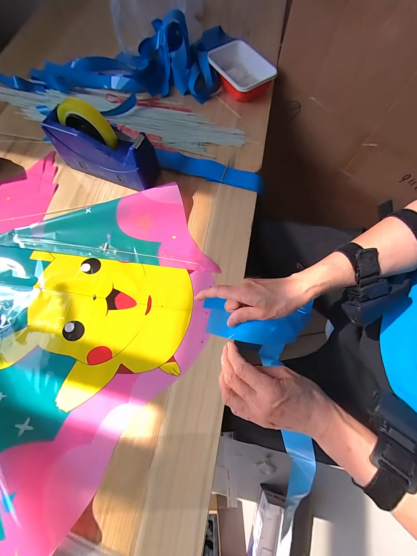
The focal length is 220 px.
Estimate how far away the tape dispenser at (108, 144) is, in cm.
43.4
